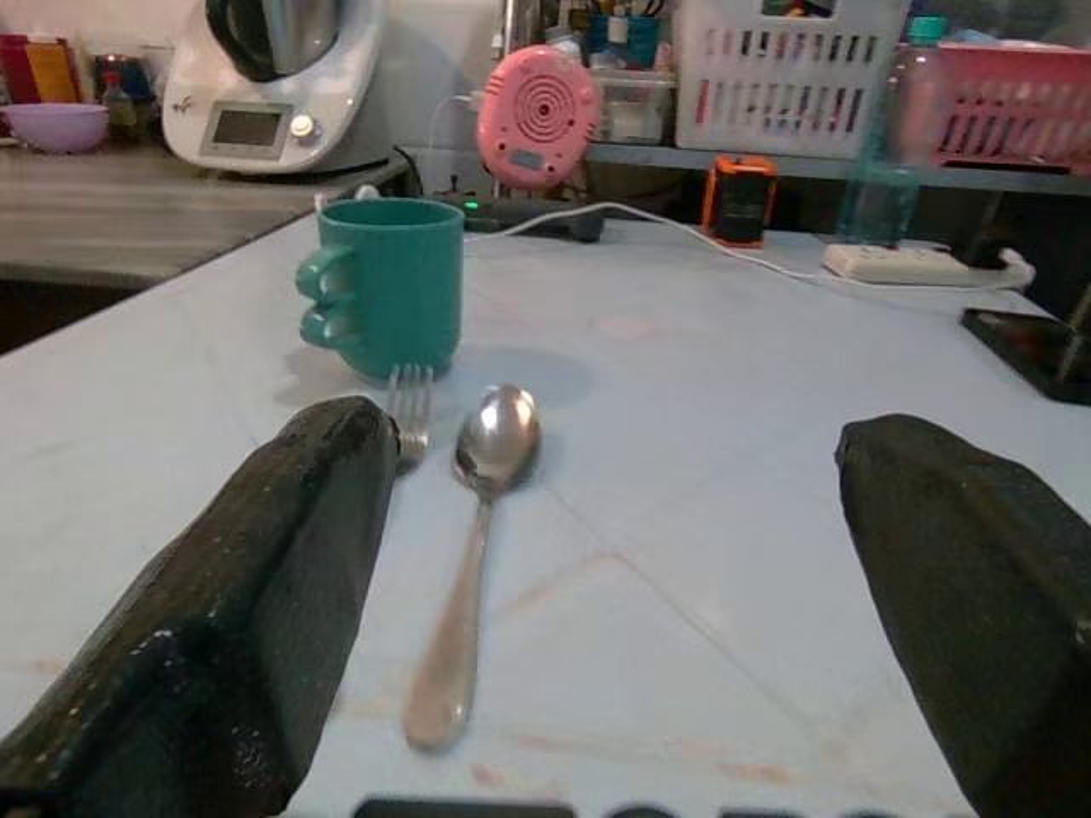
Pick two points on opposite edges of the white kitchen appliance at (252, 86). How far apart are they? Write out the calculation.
Actual size ≈ 29.3 cm
Endpoints: (167, 86), (374, 86)
Apparent size = 374 - 167 = 207 px
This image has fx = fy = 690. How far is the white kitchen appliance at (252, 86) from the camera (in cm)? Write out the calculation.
Distance from the camera = focal length · actual size / apparent size = 690 · 29.3 / 207 = 97.7 cm
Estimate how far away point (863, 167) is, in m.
0.75
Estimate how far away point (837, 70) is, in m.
0.74
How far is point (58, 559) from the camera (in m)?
0.26
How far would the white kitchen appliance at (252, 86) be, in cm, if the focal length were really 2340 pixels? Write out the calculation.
Distance from the camera = focal length · actual size / apparent size = 2340 · 29.3 / 207 = 331.2 cm
